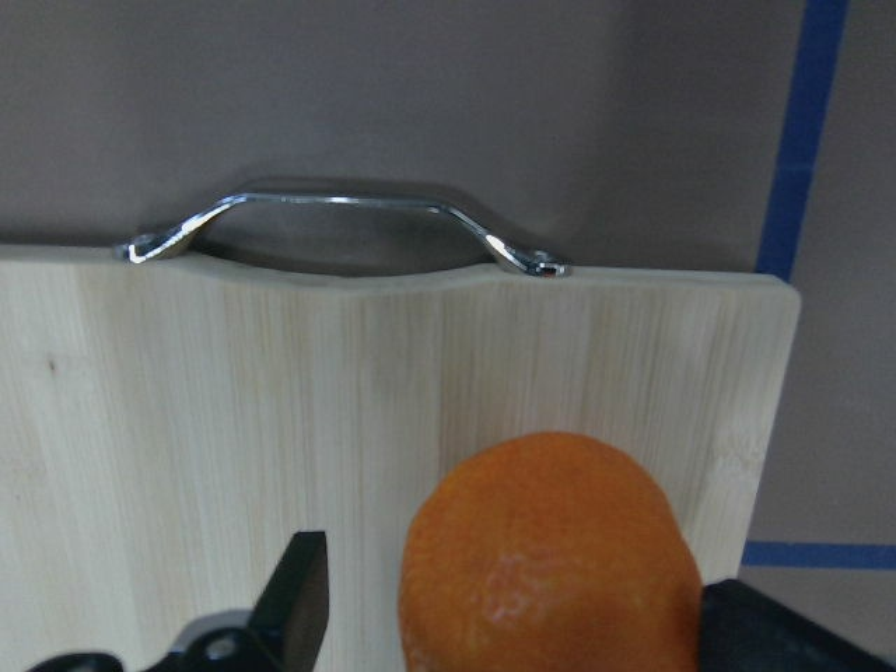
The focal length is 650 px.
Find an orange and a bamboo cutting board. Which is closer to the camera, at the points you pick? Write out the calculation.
Orange: at (549, 560), depth ≈ 13.0 cm
Bamboo cutting board: at (203, 409), depth ≈ 18.5 cm
Comparison: 13.0 < 18.5
Answer: orange
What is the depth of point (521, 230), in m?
0.173
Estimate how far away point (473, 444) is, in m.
0.186
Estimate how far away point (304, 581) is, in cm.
12.6
